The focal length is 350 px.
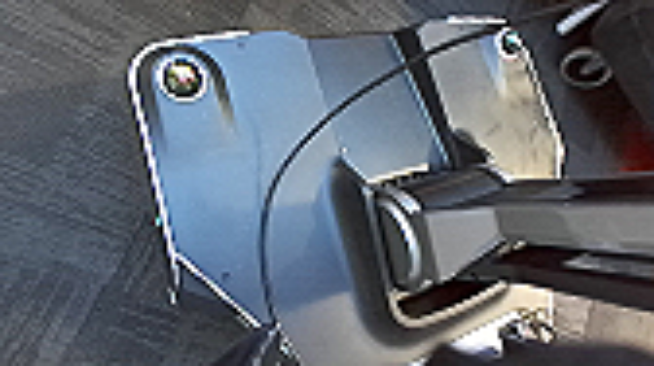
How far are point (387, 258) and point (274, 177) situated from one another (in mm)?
164

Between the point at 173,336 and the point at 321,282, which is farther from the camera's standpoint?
the point at 173,336

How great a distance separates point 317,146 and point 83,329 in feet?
1.745

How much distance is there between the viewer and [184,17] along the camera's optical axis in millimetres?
662

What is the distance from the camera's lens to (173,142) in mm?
374

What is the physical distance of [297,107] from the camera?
0.429 m

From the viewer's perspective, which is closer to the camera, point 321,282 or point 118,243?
point 321,282

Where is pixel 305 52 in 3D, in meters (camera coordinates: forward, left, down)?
(0.445, 0.021, -0.179)

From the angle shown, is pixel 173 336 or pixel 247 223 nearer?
pixel 247 223

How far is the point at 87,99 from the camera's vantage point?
1.975 feet

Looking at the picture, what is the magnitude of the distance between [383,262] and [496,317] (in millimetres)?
198

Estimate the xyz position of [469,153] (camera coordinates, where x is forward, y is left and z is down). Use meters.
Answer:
(0.520, -0.219, -0.058)

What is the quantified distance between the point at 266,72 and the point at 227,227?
0.191 metres

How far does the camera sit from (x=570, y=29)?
1.109 m

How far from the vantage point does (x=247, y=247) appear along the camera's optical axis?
387 millimetres

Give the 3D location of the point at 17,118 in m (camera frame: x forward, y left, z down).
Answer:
(0.565, 0.497, -0.121)

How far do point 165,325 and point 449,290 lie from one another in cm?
51.2

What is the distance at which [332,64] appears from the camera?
0.470m

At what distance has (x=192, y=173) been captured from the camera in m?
0.379

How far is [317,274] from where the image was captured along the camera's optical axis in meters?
0.405

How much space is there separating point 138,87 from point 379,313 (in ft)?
1.219
